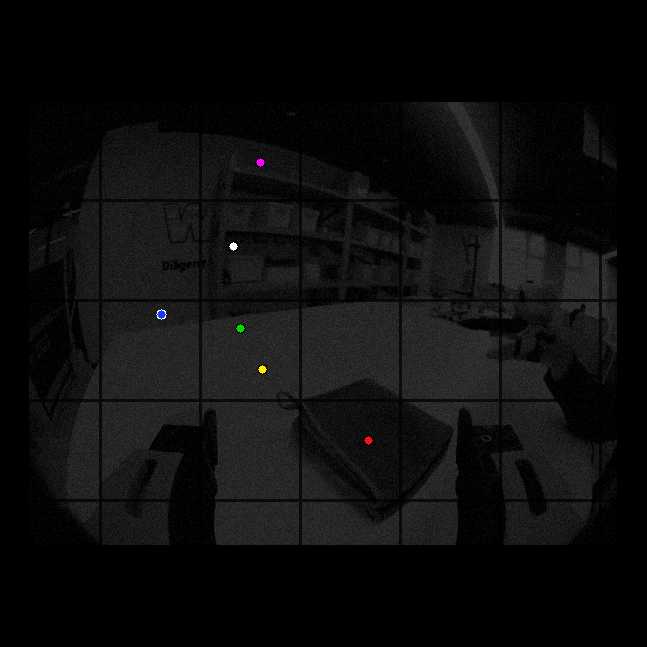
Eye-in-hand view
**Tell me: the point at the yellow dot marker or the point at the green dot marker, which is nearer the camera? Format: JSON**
{"value": "point at the yellow dot marker"}

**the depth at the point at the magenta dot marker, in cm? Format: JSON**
{"value_cm": 198.3}

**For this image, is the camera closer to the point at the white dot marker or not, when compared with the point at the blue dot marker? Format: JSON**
{"value": false}

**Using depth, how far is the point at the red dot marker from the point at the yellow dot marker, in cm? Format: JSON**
{"value_cm": 29.6}

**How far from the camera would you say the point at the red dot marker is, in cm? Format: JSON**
{"value_cm": 22.0}

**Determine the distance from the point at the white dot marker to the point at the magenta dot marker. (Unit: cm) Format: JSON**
{"value_cm": 116.4}

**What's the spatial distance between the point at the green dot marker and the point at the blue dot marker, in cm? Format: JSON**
{"value_cm": 187.7}

